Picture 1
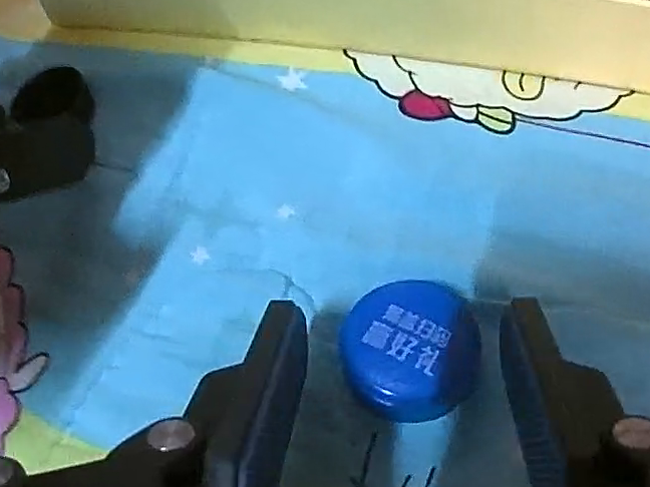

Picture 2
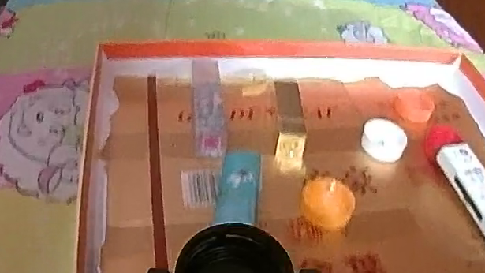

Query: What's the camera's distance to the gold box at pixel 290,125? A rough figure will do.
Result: Roughly 30cm
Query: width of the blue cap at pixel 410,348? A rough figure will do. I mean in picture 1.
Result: Roughly 3cm
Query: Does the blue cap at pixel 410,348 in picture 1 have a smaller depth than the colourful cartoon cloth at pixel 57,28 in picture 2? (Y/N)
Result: Y
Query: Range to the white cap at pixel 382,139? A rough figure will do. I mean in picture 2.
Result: Roughly 31cm
